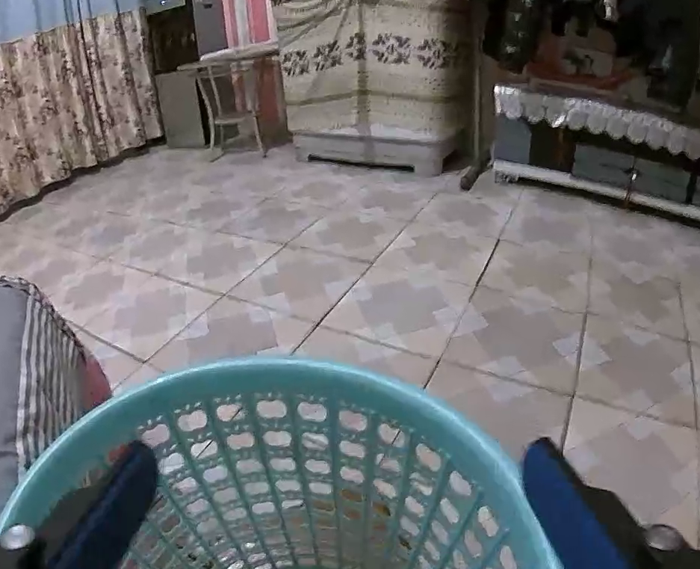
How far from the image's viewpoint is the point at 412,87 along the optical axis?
1.726 m

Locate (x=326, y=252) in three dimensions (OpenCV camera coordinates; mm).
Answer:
(-72, -97, 1388)

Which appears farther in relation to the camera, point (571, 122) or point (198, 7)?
point (198, 7)

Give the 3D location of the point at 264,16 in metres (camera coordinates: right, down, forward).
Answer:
(-0.479, -1.555, 2.314)

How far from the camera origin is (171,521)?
0.252 meters

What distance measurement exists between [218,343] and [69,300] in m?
0.617

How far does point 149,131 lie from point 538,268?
99.84 inches

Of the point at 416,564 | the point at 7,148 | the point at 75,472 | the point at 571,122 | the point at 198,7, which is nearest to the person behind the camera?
the point at 75,472

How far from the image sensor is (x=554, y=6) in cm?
129.0

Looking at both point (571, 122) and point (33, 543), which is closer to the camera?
point (33, 543)

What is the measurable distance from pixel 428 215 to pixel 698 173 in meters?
1.128

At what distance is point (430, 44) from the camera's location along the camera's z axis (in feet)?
5.265

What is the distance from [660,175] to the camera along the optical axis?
1.468 meters

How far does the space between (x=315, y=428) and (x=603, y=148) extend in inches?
68.92

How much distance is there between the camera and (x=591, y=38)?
158.6 centimetres

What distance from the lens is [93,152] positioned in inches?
95.54

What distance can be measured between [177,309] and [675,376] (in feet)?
4.164

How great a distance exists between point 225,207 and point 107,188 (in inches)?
35.93

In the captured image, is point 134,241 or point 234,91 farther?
point 234,91

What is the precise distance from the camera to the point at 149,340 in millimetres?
1073

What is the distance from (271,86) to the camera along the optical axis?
92.70 inches

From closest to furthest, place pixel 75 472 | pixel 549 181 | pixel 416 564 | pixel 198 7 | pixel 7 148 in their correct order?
pixel 75 472 < pixel 416 564 < pixel 549 181 < pixel 7 148 < pixel 198 7

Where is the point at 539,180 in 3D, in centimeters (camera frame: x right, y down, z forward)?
(80.7, -45.0, 182.2)
